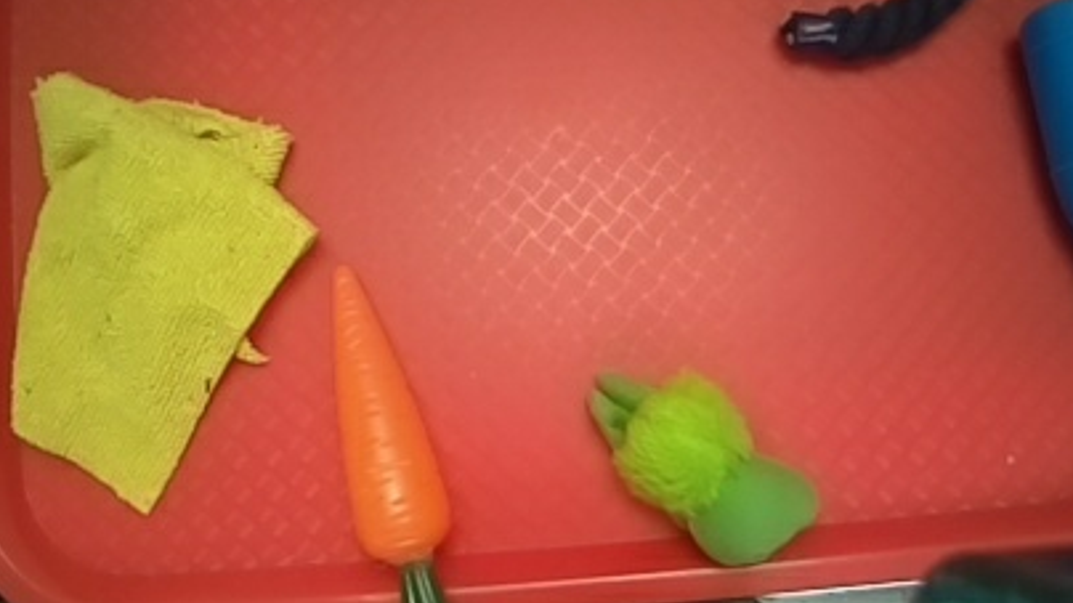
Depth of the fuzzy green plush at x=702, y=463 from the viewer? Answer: Around 25.6 cm
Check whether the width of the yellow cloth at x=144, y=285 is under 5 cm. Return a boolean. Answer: False
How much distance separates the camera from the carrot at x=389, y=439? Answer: Around 26.6 cm
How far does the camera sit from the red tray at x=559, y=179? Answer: Around 29.3 cm
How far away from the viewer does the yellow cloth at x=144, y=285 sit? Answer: Around 27.1 cm
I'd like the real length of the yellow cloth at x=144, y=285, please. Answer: Around 13.5 cm
